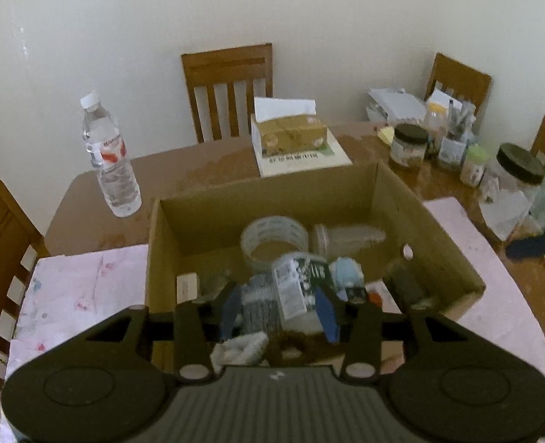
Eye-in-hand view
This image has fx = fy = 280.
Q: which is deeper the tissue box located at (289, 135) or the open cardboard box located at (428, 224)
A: tissue box
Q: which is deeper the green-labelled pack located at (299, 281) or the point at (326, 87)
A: point at (326, 87)
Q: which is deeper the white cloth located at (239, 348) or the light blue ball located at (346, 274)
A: light blue ball
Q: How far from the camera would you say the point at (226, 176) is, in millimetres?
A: 524
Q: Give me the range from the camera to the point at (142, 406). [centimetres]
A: 4.7
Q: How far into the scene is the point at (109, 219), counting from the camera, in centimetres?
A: 45.2
